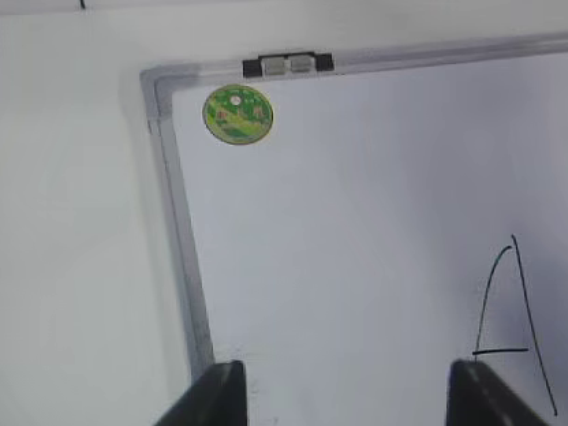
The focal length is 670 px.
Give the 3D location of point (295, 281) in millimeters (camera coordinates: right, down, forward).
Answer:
(8, 50, 485)

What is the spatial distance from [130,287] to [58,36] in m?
0.216

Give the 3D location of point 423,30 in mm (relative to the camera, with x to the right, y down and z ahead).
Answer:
(125, -163, 598)

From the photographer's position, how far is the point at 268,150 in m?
0.525

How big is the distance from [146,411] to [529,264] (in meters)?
0.301

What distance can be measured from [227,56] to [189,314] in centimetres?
21.9

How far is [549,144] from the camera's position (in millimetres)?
560

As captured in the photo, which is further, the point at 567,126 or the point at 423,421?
the point at 567,126

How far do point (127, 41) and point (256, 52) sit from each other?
4.01 inches

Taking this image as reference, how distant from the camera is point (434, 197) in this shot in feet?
1.726

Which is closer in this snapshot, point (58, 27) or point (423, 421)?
point (423, 421)

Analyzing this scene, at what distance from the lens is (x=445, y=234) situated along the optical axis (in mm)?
514

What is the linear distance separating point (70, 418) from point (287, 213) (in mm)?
201

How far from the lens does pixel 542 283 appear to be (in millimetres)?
506

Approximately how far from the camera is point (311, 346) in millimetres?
467

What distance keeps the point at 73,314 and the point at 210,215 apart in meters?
0.116

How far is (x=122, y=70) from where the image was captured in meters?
0.544

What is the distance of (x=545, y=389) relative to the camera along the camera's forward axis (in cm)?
47.2

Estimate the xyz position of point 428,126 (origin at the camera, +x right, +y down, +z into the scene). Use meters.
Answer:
(0.120, -0.072, 0.553)

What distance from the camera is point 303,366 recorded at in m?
0.460

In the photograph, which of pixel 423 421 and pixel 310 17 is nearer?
pixel 423 421
